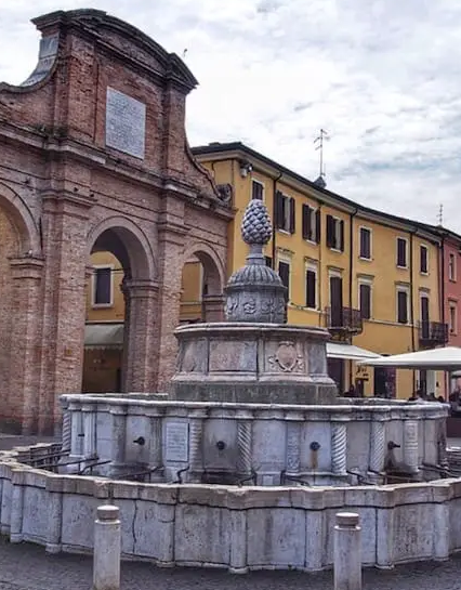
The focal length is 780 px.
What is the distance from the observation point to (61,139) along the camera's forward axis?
22.1 metres

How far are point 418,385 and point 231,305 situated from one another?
3173cm

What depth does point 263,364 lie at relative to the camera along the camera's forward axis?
34.6ft

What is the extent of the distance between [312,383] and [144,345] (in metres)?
15.6

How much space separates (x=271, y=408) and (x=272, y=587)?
93.9 inches

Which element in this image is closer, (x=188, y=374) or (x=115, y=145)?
(x=188, y=374)

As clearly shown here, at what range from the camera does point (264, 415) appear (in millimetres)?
8916

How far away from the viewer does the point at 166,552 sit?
7.41m

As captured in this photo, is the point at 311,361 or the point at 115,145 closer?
the point at 311,361

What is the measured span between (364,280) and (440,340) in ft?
22.7

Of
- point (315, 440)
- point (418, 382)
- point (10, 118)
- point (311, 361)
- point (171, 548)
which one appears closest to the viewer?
point (171, 548)

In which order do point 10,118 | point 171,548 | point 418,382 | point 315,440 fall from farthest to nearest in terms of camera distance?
point 418,382
point 10,118
point 315,440
point 171,548

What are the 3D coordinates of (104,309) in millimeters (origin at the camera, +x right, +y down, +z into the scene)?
(-5488, 612, 33685)

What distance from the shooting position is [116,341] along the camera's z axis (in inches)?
1203

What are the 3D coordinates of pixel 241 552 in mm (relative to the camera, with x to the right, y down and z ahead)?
(106, 2415, 7285)

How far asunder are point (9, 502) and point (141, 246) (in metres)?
17.4

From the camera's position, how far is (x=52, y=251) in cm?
2213

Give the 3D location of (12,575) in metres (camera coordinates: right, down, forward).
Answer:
(-2.01, 2.59, 7.09)

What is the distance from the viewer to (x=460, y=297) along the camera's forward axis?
48.6 meters

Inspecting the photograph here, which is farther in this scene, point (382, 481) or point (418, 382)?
point (418, 382)

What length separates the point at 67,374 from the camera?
2218 centimetres

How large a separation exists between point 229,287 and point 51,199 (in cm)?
1159

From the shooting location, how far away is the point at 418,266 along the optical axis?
4386cm
